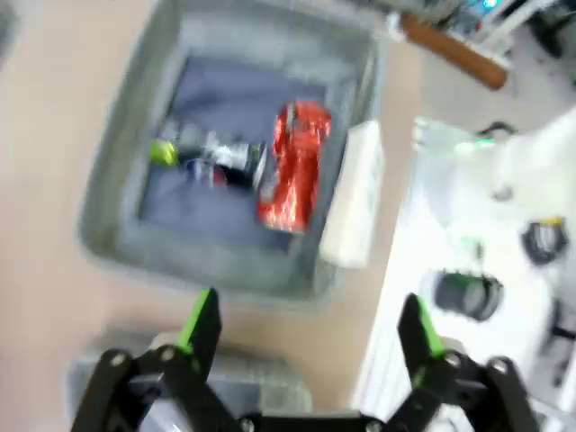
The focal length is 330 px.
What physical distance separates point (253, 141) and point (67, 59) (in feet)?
0.940

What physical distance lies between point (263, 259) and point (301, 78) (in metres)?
0.211

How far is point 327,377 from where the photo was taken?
35.5 cm

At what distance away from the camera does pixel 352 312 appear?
361 mm

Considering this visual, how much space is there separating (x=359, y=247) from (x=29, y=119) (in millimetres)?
429

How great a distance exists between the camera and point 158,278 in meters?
0.239

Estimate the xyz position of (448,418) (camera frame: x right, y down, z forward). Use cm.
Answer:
(32.3, 39.8, 51.8)

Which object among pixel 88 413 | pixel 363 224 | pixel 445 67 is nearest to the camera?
pixel 88 413

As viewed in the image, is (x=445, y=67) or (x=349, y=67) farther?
(x=445, y=67)

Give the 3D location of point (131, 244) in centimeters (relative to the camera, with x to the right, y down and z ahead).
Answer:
(-15.4, 2.3, 29.6)

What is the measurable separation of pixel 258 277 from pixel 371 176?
144 millimetres

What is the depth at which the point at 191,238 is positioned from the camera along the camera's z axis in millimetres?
325

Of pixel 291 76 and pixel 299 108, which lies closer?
pixel 299 108

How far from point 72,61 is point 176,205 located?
25.4 centimetres

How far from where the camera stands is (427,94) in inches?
52.30

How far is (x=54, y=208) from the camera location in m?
0.316

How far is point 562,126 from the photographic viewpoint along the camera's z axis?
9.64 inches

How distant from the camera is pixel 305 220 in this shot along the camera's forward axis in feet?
1.020

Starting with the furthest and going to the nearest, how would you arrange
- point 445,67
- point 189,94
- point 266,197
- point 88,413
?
point 445,67 → point 189,94 → point 266,197 → point 88,413

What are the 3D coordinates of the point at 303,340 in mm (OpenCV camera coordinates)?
(17, 135, 351)

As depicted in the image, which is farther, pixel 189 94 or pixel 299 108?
pixel 189 94

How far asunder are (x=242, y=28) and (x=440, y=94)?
4.372 feet

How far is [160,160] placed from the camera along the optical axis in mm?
305
